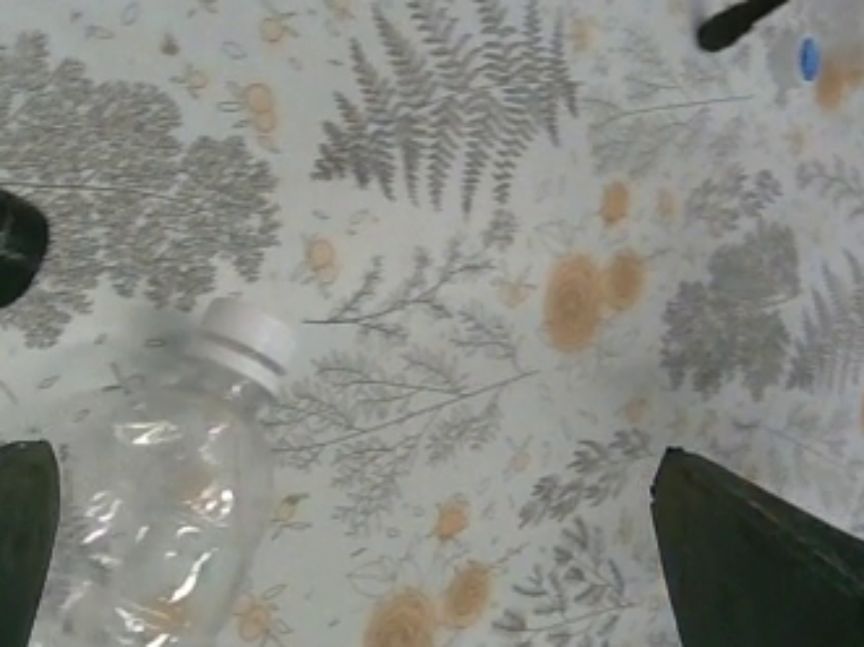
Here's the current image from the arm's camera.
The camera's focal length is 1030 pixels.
(1) Suppose I flip the picture like a mirror. Where does the white cap near (238, 337) land relative to the dark cap near (1, 267): right or left?
Solution: left
(2) Suppose the white cap near (238, 337) gets carried past the dark cap near (1, 267) to its far side. Would it go right or left across the image?
Solution: left
